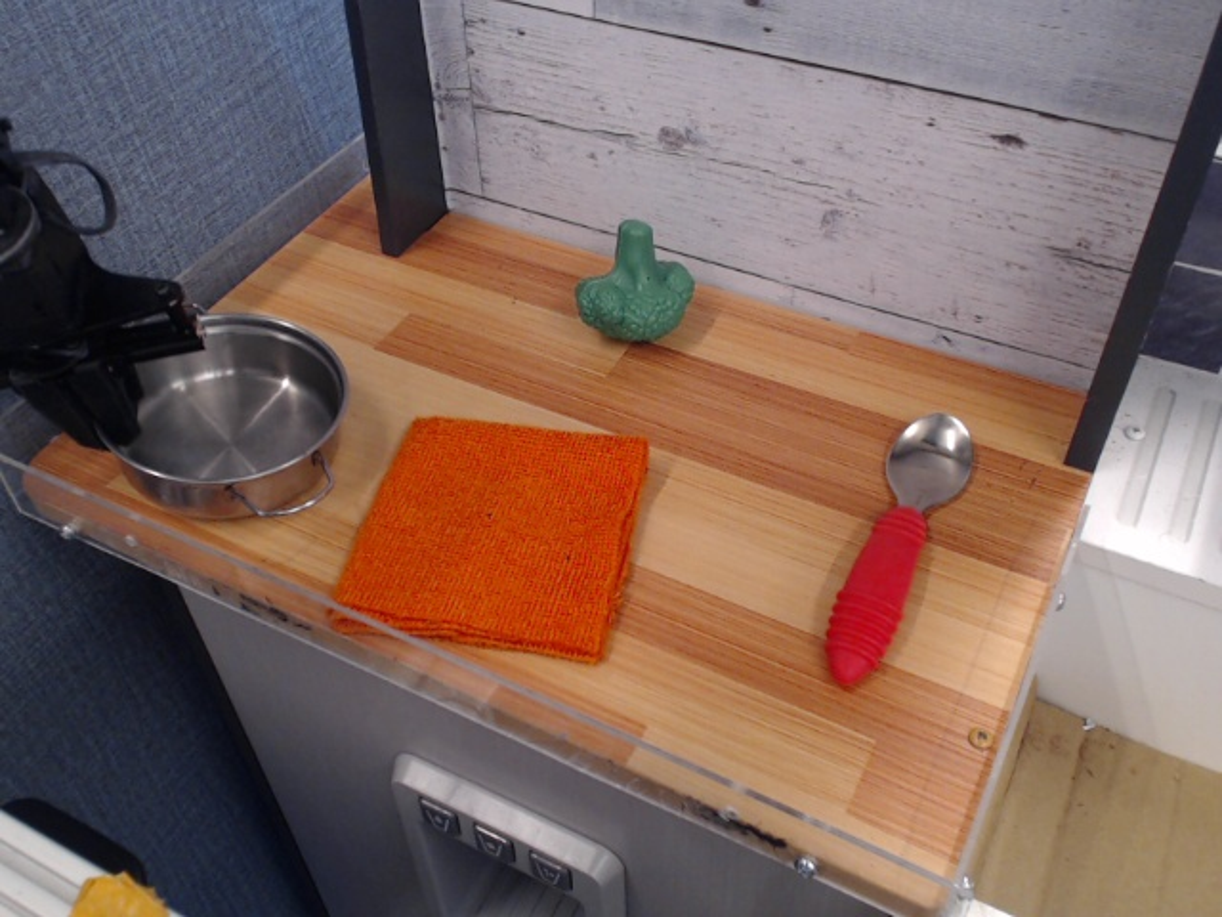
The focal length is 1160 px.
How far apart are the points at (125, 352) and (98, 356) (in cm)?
1.1
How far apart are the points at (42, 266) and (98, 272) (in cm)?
3.3
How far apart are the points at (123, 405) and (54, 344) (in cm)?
3.9
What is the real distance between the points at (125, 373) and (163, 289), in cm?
4.1
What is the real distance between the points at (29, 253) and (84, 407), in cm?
8.6
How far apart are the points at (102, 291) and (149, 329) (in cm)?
2.2
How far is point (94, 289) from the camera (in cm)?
43.2
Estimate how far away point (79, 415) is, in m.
0.458
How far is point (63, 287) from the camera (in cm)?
41.8
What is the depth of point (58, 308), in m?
0.411
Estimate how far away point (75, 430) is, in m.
0.461
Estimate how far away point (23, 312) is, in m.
0.408
